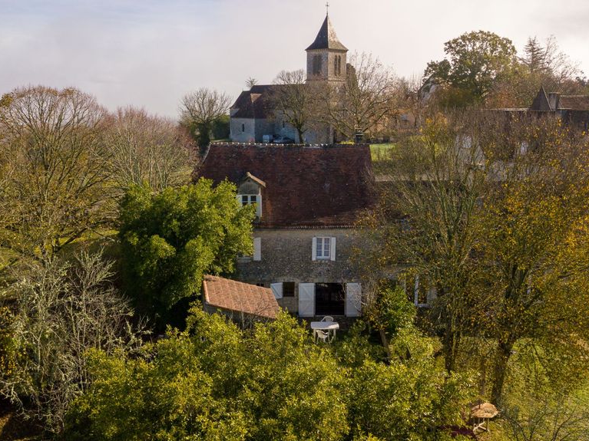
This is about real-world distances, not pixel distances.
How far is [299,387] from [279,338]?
159 cm

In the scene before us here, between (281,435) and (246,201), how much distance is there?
1678cm

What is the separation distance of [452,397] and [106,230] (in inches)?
1058

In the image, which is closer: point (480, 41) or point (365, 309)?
point (365, 309)

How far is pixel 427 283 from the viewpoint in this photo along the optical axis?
21.6 meters

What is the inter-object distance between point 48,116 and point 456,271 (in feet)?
74.2

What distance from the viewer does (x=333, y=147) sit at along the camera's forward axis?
28.2 m

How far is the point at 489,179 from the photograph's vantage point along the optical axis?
2242 cm

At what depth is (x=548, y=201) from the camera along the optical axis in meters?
18.2

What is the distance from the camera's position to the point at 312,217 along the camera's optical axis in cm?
2567

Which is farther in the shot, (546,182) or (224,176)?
(224,176)

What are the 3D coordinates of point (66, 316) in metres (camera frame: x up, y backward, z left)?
(-3.46, -19.39, 8.23)

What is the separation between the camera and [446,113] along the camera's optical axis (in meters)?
42.4

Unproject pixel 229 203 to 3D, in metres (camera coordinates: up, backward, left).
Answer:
(0.72, -22.89, 2.77)

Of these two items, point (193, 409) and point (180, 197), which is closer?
point (193, 409)

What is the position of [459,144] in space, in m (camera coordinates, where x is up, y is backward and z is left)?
(3.27, -23.36, -7.10)

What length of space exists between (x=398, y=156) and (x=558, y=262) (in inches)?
678

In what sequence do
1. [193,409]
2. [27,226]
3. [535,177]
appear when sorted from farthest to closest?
[27,226], [535,177], [193,409]

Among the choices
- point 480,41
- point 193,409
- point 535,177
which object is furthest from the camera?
point 480,41

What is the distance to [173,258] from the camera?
69.1 ft

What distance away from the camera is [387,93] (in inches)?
2226

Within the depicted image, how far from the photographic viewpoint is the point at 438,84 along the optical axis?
59.4 metres

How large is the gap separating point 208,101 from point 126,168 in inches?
1755
